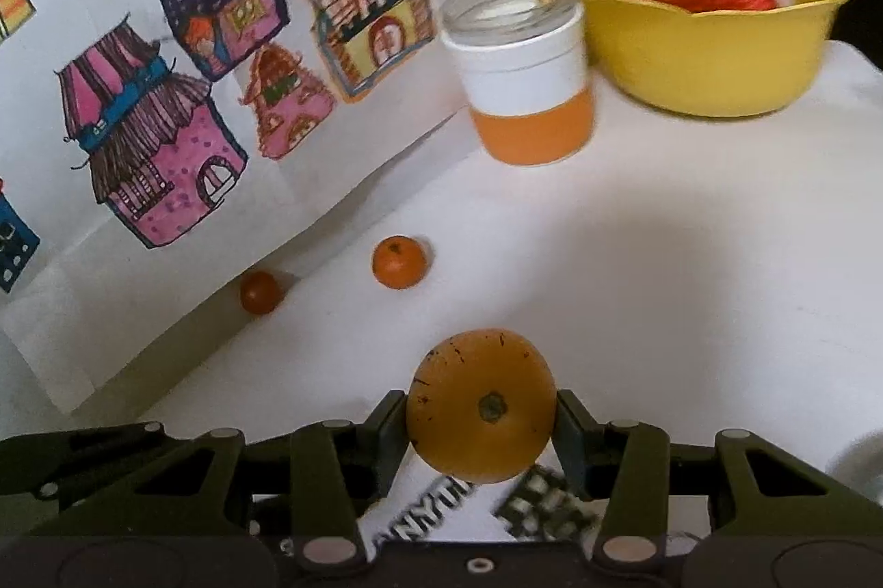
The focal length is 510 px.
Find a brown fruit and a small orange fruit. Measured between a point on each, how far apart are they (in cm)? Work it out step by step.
Brown fruit: at (480, 405), depth ≈ 12.7 cm
Small orange fruit: at (400, 263), depth ≈ 26.5 cm
Difference in the image plane ≈ 5.8 cm
Depth difference = 26.5 - 12.7 = 13.8 cm
Straight-line distance = √(difference in the image plane² + depth difference²) = √(5.8² + 13.8²) = 15.0 cm
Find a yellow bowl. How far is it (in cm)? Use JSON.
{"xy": [704, 63], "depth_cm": 25.5}
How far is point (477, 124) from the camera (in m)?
0.32
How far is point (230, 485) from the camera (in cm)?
6.9
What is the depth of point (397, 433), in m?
0.12
